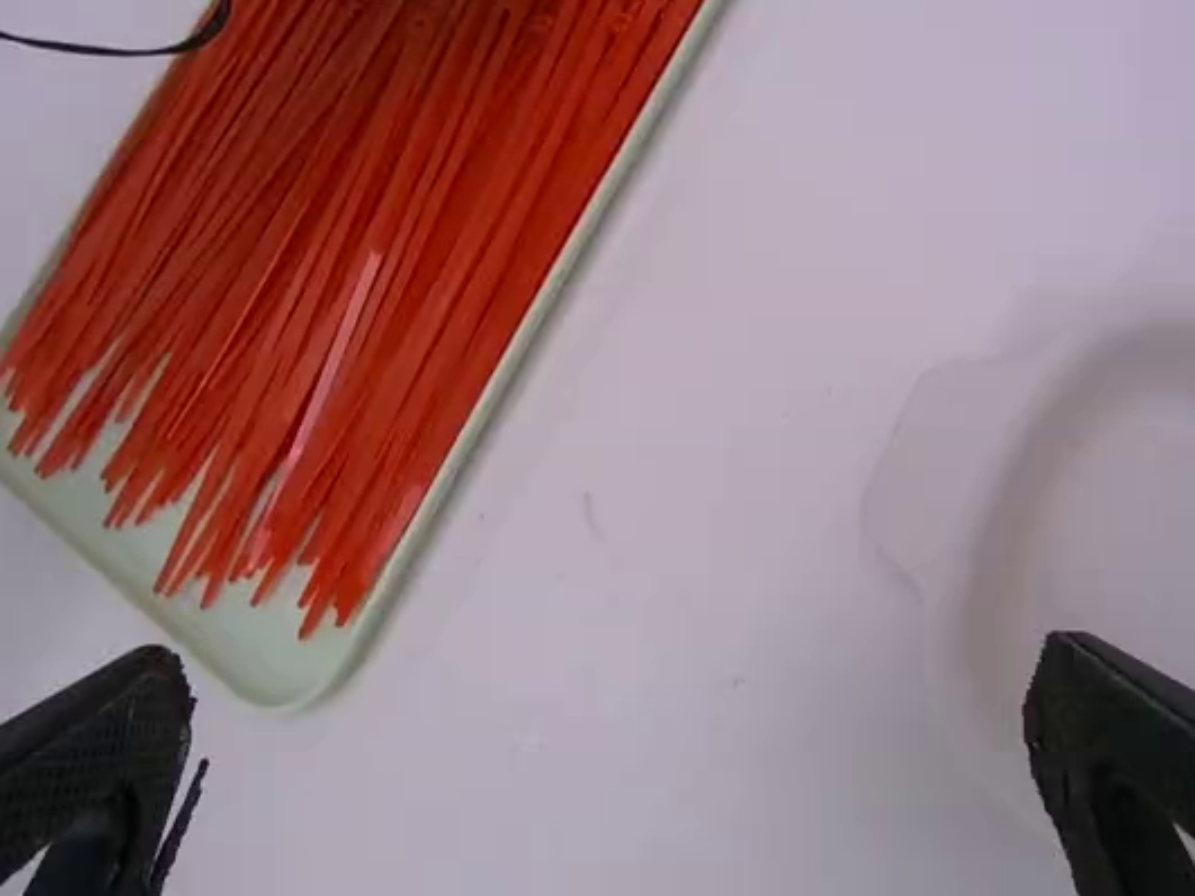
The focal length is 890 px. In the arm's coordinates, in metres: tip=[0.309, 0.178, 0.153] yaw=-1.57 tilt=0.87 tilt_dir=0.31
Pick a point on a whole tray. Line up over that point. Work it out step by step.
Whole tray: pixel (313, 672)
Spot straight below the gripper: (832, 695)
Gap right in the image ≈ -0.182 m
Gap up in the image ≈ 0.010 m
Image right, in the arm's axes = (cos(yaw), sin(yaw)) = (cos(-1.57), sin(-1.57)) = (0.001, -1.000)
Image up, in the arm's axes = (-sin(yaw), cos(yaw)) = (1.000, 0.001)
Move = gap right × image right + gap up × image up = -0.182 × (0.001, -1.000) + 0.010 × (1.000, 0.001) = (0.010, 0.182) m
New position = tip + move = (0.309, 0.178) + (0.010, 0.182) = (0.319, 0.360) m
Length of the move = √(0.010² + 0.182²) = 0.182 m
Lined up before moving (within 0.02 m)? 0.182 ≥ 0.02, so no
